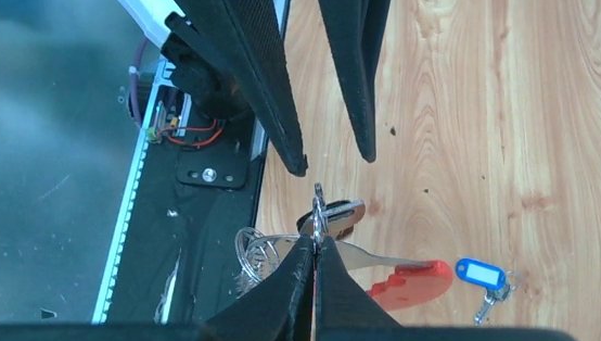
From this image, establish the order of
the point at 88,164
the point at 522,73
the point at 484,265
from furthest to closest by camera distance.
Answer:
the point at 522,73 → the point at 88,164 → the point at 484,265

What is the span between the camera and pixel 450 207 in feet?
1.524

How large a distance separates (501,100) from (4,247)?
53.1cm

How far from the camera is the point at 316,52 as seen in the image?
538 millimetres

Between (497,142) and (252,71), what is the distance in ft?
1.386

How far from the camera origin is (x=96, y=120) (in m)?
0.509

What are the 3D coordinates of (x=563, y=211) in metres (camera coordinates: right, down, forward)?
(0.272, 0.042, 0.460)

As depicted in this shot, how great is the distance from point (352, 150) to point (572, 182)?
0.773 ft

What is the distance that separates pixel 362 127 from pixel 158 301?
35.6 centimetres

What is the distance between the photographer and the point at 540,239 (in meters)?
0.450

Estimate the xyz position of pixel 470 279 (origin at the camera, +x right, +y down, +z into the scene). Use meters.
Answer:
(0.163, 0.105, 0.434)

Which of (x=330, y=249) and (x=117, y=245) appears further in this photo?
(x=117, y=245)

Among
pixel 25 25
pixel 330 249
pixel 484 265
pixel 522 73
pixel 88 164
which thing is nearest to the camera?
pixel 330 249

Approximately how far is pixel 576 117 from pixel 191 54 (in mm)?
414

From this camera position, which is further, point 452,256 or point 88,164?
point 88,164

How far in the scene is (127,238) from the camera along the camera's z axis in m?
0.459

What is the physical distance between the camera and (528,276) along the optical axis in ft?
1.431

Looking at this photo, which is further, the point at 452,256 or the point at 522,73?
the point at 522,73

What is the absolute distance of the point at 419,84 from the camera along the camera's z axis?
1.706 ft

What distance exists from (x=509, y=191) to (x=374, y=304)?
0.432m

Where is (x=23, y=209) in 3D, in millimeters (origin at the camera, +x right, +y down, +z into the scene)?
(-270, 38, 474)

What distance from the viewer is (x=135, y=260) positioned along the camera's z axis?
45.0 centimetres

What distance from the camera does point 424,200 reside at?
0.469 metres
